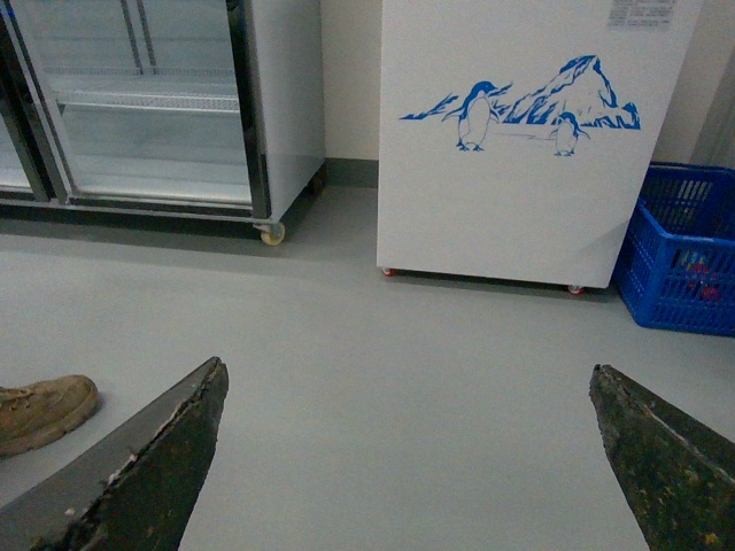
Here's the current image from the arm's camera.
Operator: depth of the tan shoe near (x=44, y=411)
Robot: 70.4 centimetres
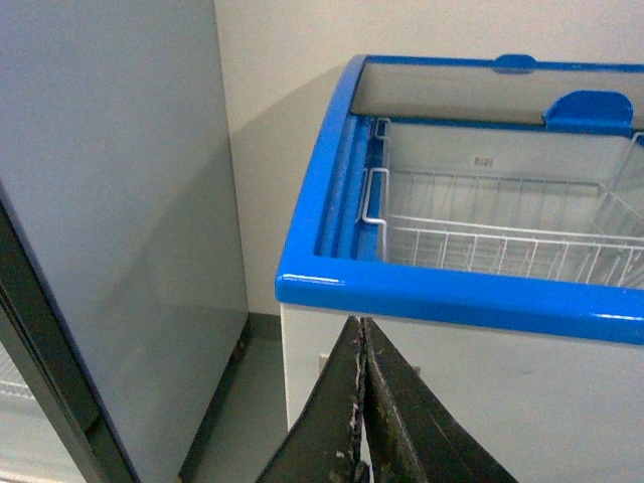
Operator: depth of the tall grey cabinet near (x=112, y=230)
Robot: 51.7 centimetres
